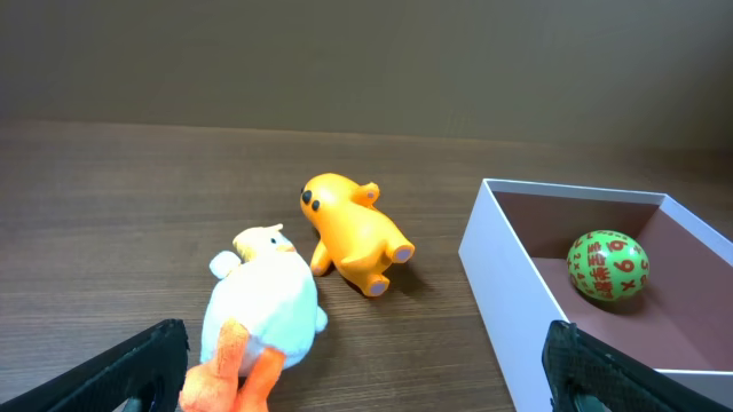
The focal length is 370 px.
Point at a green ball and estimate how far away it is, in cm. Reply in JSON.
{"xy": [607, 256], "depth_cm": 32.4}
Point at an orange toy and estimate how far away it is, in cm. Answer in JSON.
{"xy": [362, 244], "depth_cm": 30.6}
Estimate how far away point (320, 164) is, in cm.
52.4
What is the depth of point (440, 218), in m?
0.446
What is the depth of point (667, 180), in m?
0.622
